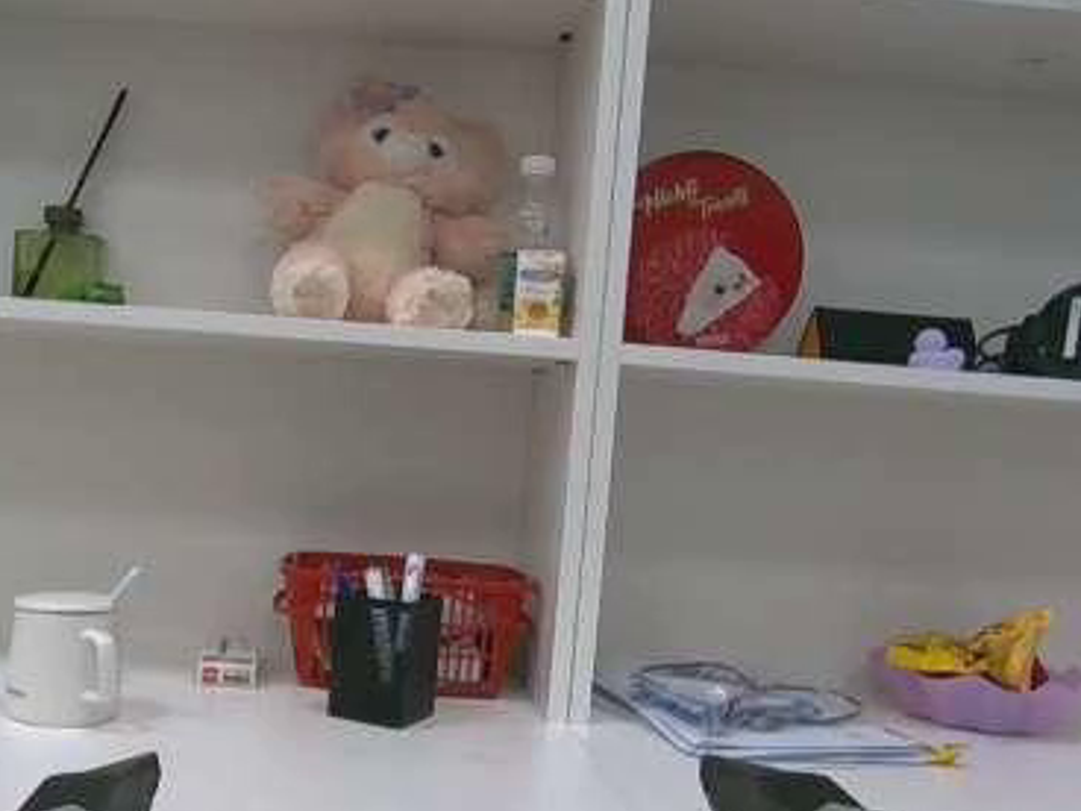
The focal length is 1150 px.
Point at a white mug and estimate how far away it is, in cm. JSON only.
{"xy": [63, 659], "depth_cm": 90.4}
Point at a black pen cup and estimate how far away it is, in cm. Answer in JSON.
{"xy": [386, 653], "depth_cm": 98.3}
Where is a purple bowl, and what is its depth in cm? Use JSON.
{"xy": [976, 686], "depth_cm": 109.2}
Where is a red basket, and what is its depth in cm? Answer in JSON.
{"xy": [465, 627], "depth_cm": 110.4}
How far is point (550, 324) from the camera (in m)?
1.046
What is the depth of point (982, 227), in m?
1.256
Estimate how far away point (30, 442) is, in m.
1.252
